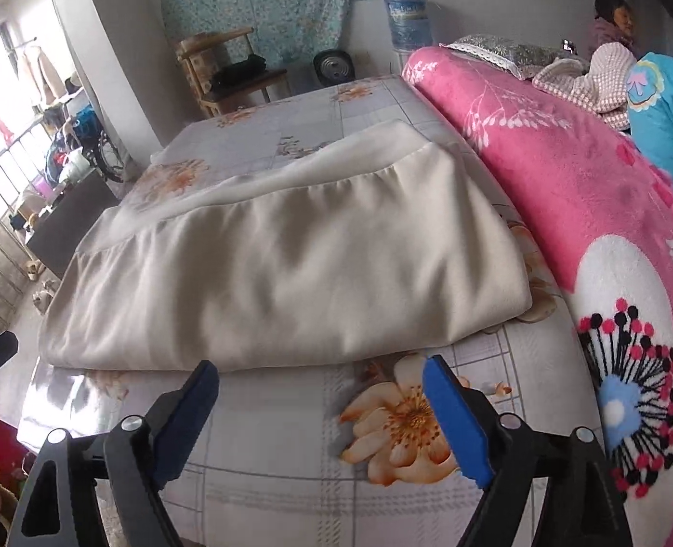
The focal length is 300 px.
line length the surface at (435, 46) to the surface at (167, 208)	796 millimetres
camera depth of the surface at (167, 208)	285 millimetres
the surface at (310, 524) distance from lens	123 millimetres
